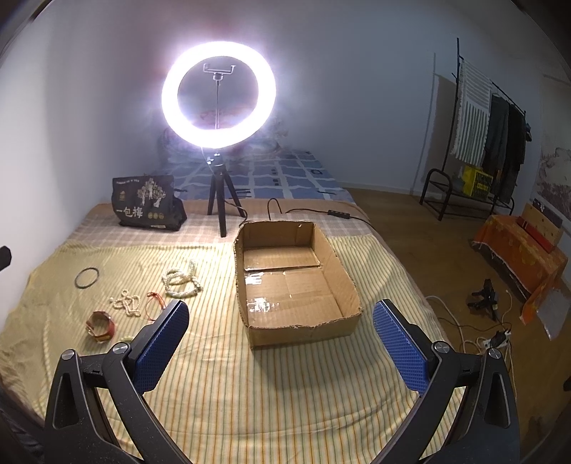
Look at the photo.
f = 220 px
Question: From this vantage point, how far off is the spot at (213, 119)?
[a] 21.6 centimetres
[b] 44.0 centimetres
Answer: [b] 44.0 centimetres

Question: From this vantage point, how far off is the spot at (226, 346)?
[a] 28.8 centimetres
[b] 15.8 centimetres
Answer: [a] 28.8 centimetres

Question: From this vantage point, how far off is the spot at (239, 413)?
[a] 20.4 centimetres
[b] 9.8 centimetres
Answer: [a] 20.4 centimetres

Question: From this vantage point, how far off is the spot at (115, 232)?
[a] 100.6 centimetres
[b] 25.5 centimetres
[c] 50.7 centimetres
[d] 199.7 centimetres
Answer: [c] 50.7 centimetres

Question: From this vantage point, how far off is the spot at (194, 198)?
[a] 202.6 centimetres
[b] 43.8 centimetres
[c] 73.0 centimetres
[d] 121.6 centimetres
Answer: [c] 73.0 centimetres

Question: From this vantage point, how far off is the spot at (143, 339)?
[a] 3.1 centimetres
[b] 2.1 centimetres
[c] 4.6 centimetres
[d] 6.9 centimetres
Answer: [d] 6.9 centimetres

